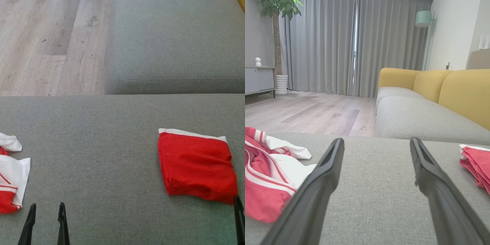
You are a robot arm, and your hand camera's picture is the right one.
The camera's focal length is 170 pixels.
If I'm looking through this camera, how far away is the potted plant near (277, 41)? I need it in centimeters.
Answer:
Roughly 302.9 centimeters.
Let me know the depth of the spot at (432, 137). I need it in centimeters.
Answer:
Roughly 69.6 centimeters.
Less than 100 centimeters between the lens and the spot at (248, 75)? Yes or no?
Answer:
No.
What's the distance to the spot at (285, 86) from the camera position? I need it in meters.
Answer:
Roughly 3.185 meters.
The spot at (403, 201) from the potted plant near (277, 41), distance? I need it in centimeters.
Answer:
Roughly 357.9 centimeters.
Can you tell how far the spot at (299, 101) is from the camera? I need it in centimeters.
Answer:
Roughly 283.9 centimeters.
